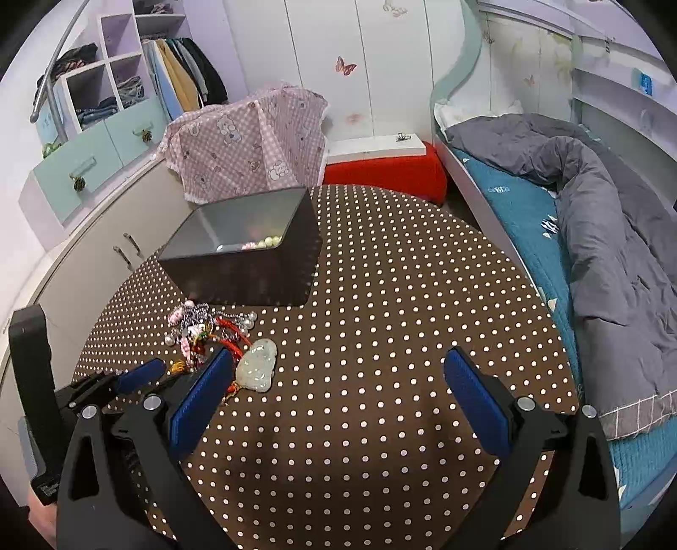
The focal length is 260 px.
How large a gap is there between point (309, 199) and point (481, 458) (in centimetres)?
24.9

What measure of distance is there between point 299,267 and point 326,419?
4.72 inches

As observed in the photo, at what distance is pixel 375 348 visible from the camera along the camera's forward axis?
0.185m

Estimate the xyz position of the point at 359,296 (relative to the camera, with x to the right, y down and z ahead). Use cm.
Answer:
(1.9, 1.7, 22.1)

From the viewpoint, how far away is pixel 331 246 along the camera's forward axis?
274 millimetres

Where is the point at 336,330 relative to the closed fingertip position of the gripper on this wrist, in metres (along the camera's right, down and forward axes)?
(-0.002, 0.006, 0.073)

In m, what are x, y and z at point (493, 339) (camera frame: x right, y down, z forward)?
(0.118, 0.048, 0.168)

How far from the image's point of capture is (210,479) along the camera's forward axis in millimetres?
126

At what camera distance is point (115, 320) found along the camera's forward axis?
0.260 metres

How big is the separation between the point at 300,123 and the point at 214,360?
4.212ft

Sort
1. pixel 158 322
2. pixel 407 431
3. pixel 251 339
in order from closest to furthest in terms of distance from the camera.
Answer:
pixel 407 431 < pixel 251 339 < pixel 158 322

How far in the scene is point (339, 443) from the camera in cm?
14.1

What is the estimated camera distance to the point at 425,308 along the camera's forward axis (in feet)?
0.661

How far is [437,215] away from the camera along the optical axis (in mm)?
278

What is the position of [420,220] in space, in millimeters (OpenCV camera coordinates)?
(92, -62, 277)

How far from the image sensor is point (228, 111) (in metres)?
0.779

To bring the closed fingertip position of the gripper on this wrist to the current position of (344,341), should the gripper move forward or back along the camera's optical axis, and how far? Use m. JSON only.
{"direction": "forward", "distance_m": 0.065}

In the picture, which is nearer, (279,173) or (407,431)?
(407,431)

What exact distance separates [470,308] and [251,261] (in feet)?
0.579

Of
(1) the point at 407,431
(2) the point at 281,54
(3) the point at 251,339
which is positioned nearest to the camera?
(1) the point at 407,431

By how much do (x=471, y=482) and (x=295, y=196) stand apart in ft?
0.902

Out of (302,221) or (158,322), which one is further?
(158,322)

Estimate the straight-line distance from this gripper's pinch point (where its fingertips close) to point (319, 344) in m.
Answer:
0.071

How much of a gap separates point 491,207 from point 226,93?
150.4cm

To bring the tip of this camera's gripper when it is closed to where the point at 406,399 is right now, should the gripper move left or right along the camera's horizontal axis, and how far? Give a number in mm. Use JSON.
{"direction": "right", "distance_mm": 44}

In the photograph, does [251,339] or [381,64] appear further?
[381,64]

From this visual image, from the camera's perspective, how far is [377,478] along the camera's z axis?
12.0cm
